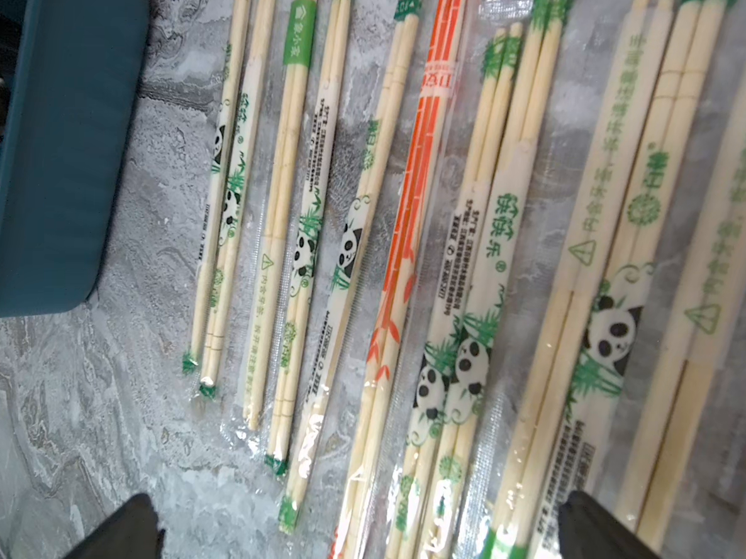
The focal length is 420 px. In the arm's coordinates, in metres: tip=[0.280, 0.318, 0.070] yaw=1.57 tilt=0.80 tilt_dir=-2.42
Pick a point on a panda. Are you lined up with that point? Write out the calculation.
Panda: at (434, 383)
Going straight down, the gripper lands at: (460, 460)
Gap right in the image ≈ -0.009 m
Gap up in the image ≈ 0.022 m
Image right, in the arm's axes = (cos(yaw), sin(yaw)) = (cos(1.57), sin(1.57)) = (0.001, 1.000)
Image up, in the arm's axes = (-sin(yaw), cos(yaw)) = (-1.000, 0.001)
Move = gap right * image right + gap up * image up = -0.009 * (0.001, 1.000) + 0.022 * (-1.000, 0.001) = (-0.022, -0.009) m
Goal = tip + move = (0.280, 0.318) + (-0.022, -0.009) = (0.258, 0.309) m
Distance to move = sqrt((-0.022)^2 + (-0.009)^2) = 0.024 m
Lined up (within 0.02 m)? 0.024 >= 0.02, so no
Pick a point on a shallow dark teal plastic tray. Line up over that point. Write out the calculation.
Shallow dark teal plastic tray: at (15, 210)
Going straight down, the gripper lands at: (460, 460)
Gap right in the image ≈ -0.224 m
Gap up in the image ≈ 0.097 m
Image right, in the arm's axes = (cos(yaw), sin(yaw)) = (cos(1.57), sin(1.57)) = (0.001, 1.000)
Image up, in the arm's axes = (-sin(yaw), cos(yaw)) = (-1.000, 0.001)
Move = gap right * image right + gap up * image up = -0.224 * (0.001, 1.000) + 0.097 * (-1.000, 0.001) = (-0.097, -0.224) m
Goal = tip + move = (0.280, 0.318) + (-0.097, -0.224) = (0.183, 0.094) m
Distance to move = sqrt((-0.097)^2 + (-0.224)^2) = 0.244 m
Lined up to begin with (within 0.02 m)? 0.244 >= 0.02, so no
